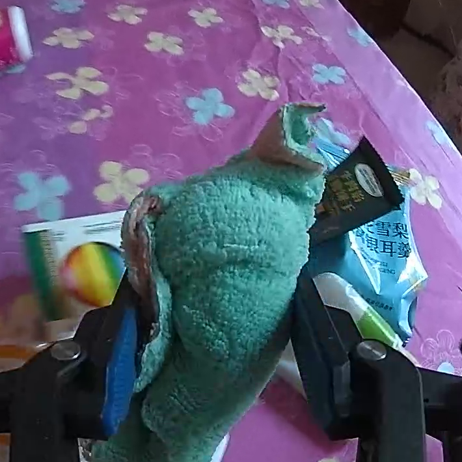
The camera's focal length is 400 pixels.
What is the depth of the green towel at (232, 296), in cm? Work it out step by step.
Actual span ≈ 4.4 cm
Opposite edges: (129, 273), (290, 309)
Span in the image = √((290 − 129)² + (309 − 273)²) = 165 px
Distance from the camera = focal length × actual span ÷ span in the image = 400 × 4.4 ÷ 165 = 10.7 cm
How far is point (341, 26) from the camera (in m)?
0.46
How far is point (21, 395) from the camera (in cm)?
6.2
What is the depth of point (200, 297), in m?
0.10
